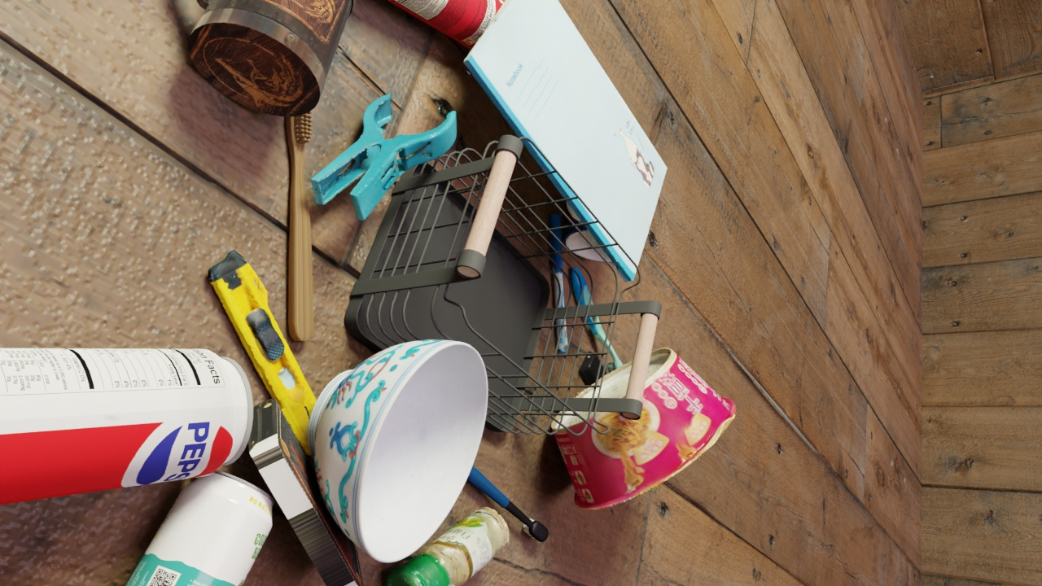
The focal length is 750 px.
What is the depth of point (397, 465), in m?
0.451
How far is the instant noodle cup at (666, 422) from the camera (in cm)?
70.9
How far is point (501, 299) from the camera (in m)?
0.536
